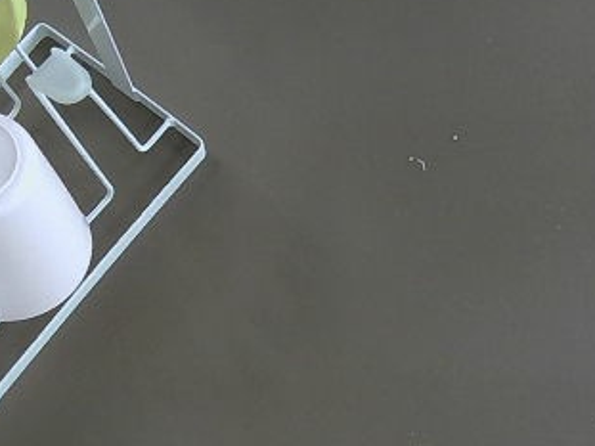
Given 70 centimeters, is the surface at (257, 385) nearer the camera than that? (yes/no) yes
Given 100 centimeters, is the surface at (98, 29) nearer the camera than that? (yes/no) yes
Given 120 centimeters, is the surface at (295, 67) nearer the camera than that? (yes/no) yes
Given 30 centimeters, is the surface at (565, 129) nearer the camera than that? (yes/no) no
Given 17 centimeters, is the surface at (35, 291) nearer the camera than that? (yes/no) no
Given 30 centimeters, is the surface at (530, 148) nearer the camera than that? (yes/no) no
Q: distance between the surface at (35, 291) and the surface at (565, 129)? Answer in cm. 32.1 centimeters
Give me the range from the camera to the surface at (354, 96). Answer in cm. 54.4 centimeters
